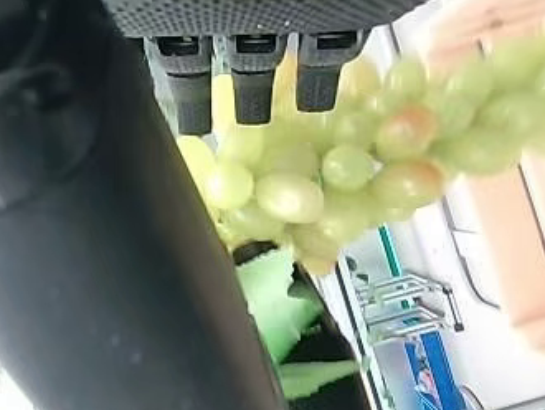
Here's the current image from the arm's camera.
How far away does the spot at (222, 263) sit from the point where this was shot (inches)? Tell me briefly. The camera is separated from the spot at (222, 263) by 2.9 in.
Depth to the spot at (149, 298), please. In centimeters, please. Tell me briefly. Relative to the camera, the spot at (149, 298) sits at a depth of 6.1 cm.
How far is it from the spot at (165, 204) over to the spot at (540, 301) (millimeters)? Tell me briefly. The 3D distance between the spot at (165, 204) and the spot at (540, 301) comes to 553 mm.
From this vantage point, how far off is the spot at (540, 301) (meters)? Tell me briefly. The spot at (540, 301) has a depth from the camera of 0.540 m.
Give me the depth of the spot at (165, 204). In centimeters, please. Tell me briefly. The camera is separated from the spot at (165, 204) by 6.1 cm.
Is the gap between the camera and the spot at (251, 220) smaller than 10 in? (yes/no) Yes.
